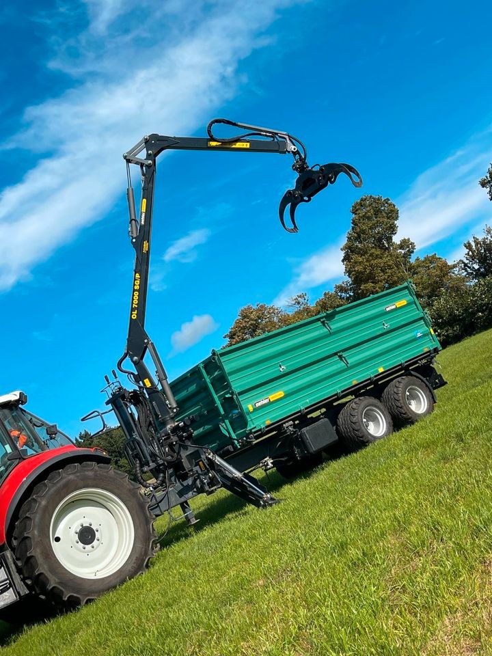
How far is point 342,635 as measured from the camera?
9.35ft

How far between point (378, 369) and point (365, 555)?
253 inches

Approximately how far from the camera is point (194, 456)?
7836mm

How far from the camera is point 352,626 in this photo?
2939mm

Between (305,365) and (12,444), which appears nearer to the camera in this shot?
(12,444)

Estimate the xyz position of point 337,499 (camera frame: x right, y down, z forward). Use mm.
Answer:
(963, 1801, 5730)

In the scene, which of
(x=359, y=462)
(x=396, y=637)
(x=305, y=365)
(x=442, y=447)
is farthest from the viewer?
(x=305, y=365)

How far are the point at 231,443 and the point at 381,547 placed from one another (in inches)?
177

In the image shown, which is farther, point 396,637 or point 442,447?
point 442,447

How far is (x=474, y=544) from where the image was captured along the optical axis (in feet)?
11.1

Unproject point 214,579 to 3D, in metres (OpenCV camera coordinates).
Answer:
(-0.29, 2.27, 4.94)

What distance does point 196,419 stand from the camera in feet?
28.7

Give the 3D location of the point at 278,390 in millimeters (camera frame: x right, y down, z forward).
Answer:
(509, 980, 8570)

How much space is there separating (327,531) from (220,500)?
19.4ft

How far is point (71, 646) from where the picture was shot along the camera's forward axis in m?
4.68

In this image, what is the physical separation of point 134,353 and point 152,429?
1.13 metres

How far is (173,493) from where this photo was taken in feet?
24.2

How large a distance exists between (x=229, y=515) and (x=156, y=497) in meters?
1.27

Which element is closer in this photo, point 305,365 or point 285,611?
point 285,611

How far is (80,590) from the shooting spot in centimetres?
553

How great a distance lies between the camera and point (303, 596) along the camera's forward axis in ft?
11.7

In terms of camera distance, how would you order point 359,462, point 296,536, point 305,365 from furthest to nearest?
1. point 305,365
2. point 359,462
3. point 296,536

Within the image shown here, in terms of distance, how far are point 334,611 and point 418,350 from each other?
828 centimetres
